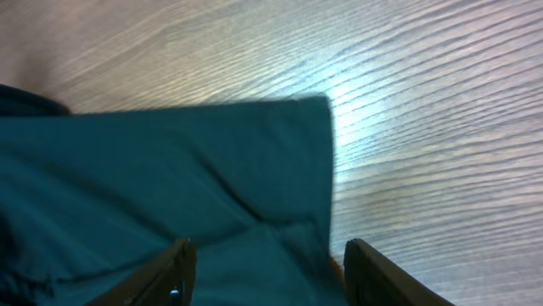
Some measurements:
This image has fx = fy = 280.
> From the camera, how far is the spot at column 205, row 53 in m?
0.321 m, roughly.
> From the camera, how far is the spot at column 531, row 157 in m?
0.238 m, roughly.
> From the camera, how far is the spot at column 335, row 262 in m?
0.281 m, roughly.
